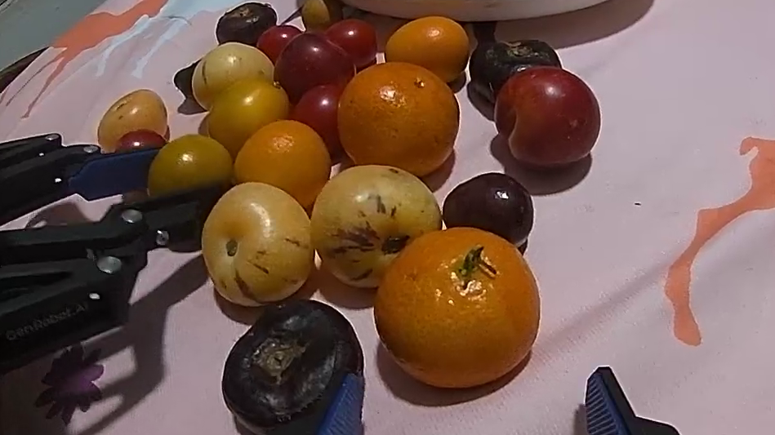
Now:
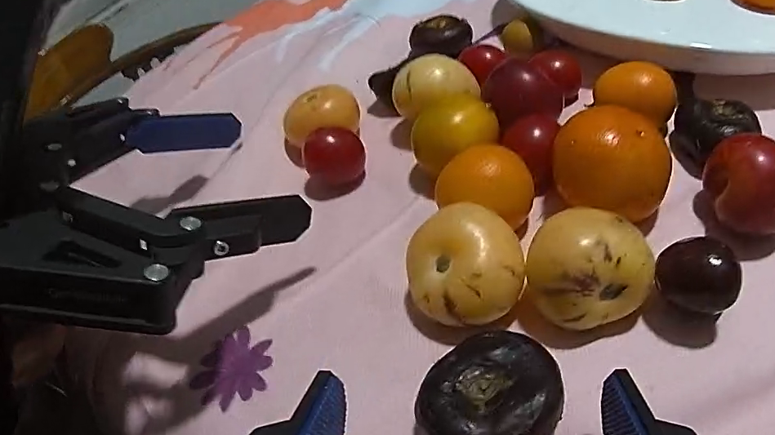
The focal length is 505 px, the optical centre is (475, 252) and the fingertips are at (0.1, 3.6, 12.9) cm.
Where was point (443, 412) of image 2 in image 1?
[243, 388]
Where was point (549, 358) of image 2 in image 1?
[341, 320]
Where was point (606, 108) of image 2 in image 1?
[387, 65]
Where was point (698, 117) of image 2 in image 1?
[490, 61]
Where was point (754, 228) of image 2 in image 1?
[550, 159]
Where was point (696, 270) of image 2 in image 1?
[480, 207]
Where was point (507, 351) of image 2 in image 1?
[298, 319]
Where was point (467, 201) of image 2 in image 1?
[249, 181]
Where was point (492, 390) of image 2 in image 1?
[288, 360]
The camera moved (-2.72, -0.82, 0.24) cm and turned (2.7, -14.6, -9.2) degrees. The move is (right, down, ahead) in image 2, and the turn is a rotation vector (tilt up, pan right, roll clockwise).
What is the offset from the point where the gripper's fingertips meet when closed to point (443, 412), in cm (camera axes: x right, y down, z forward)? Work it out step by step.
In image 1: (243, 388)
Lens distortion: too large to triangulate
Depth by eye ≈ 13.3 cm
Right of the camera ≈ -0.9 cm
Down from the camera ≈ 4.4 cm
Offset = (right, down, depth) - fingertips = (-0.9, 4.4, 13.3) - (0.1, 3.6, 12.9) = (-1.0, 0.8, 0.4) cm
Between the fingers? yes
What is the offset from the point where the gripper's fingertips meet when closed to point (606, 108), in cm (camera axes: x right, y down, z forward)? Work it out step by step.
In image 1: (387, 65)
Lens distortion: too large to triangulate
Depth by eye ≈ 18.6 cm
Right of the camera ≈ 5.1 cm
Down from the camera ≈ -5.6 cm
Offset = (right, down, depth) - fingertips = (5.1, -5.6, 18.6) - (0.1, 3.6, 12.9) = (5.0, -9.2, 5.7) cm
Between the fingers? no
